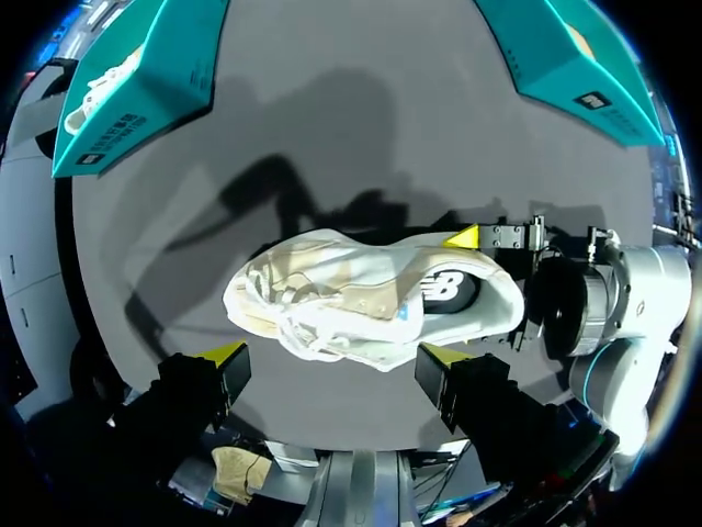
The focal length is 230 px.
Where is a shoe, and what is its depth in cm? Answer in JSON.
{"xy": [363, 302], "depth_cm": 16.3}
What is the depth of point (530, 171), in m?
0.204
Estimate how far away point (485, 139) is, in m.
0.203
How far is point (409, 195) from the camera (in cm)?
23.2
